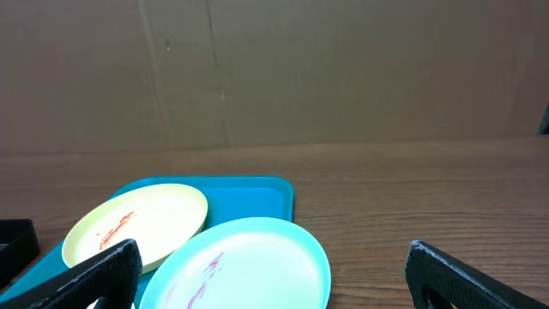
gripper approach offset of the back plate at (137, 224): 25 centimeters
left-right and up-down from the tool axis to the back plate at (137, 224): 20 centimeters left / 19 centimeters down
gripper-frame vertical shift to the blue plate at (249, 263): 18 centimeters down
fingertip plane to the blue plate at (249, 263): 17 centimeters
